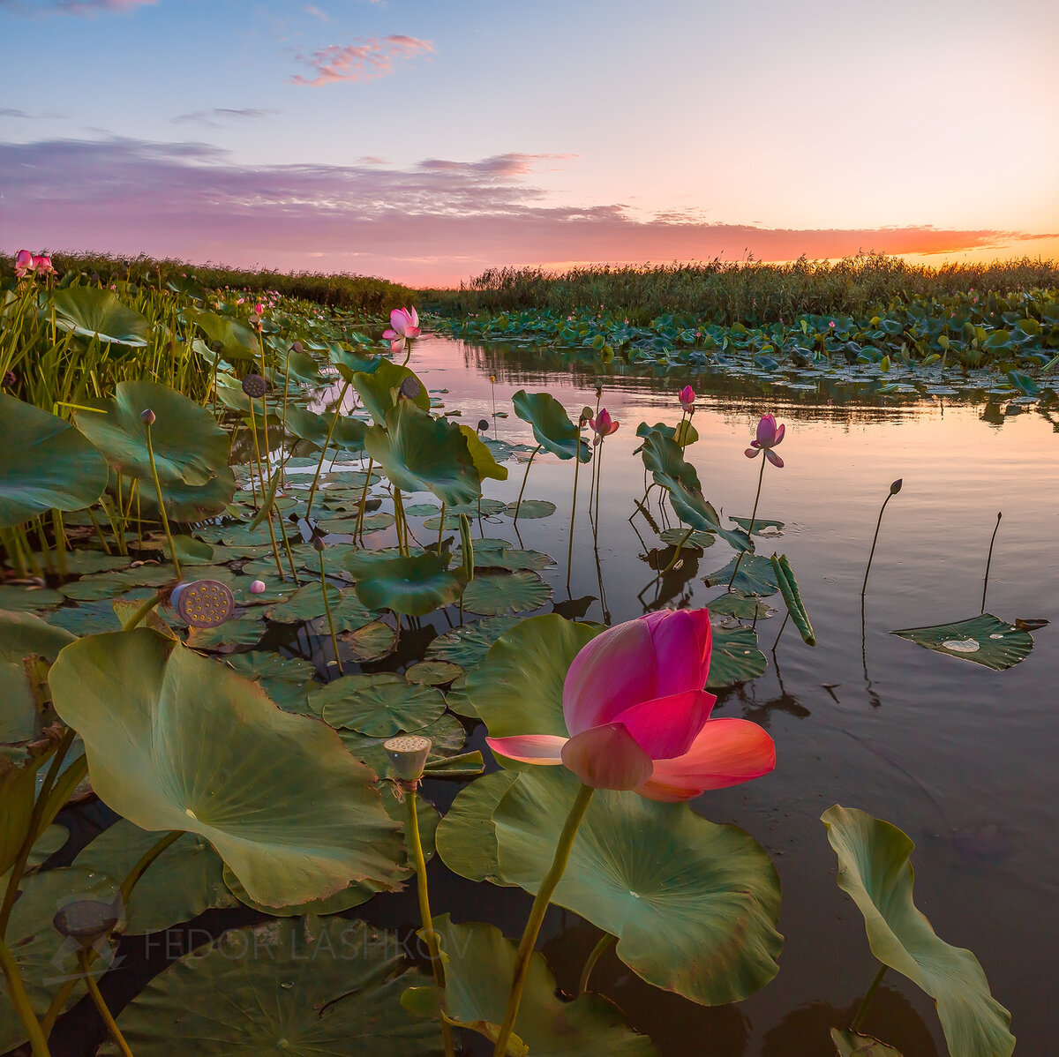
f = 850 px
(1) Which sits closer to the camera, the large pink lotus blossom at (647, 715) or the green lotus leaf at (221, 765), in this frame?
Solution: the large pink lotus blossom
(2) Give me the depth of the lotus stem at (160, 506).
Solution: 6.7 feet
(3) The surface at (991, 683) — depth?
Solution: 5.9 feet
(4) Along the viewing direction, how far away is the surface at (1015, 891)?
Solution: 4.1 feet
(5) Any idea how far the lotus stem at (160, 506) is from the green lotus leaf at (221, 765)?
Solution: 4.2 feet
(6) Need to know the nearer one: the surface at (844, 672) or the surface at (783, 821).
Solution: the surface at (783, 821)
